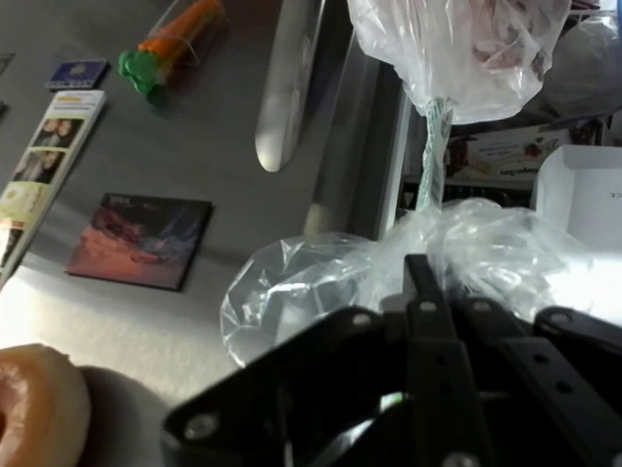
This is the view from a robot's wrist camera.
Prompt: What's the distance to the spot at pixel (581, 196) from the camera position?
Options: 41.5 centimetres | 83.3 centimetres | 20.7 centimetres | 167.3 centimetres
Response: 41.5 centimetres

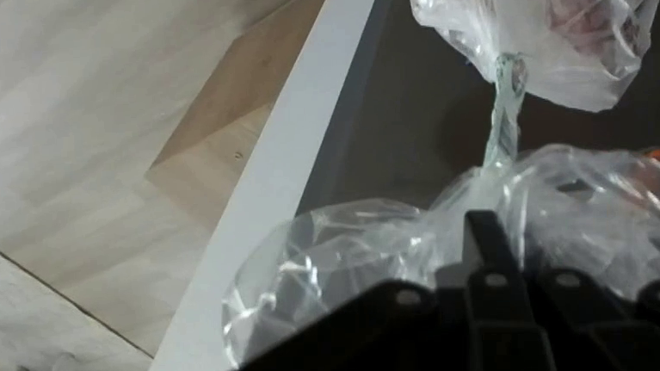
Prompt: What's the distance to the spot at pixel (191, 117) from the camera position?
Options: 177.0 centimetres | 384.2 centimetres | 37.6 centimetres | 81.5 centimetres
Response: 177.0 centimetres

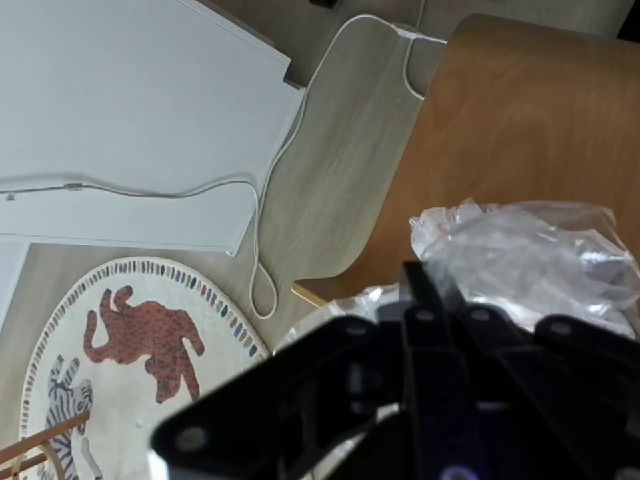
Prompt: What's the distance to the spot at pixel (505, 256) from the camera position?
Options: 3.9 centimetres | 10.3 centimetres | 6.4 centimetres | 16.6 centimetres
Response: 16.6 centimetres

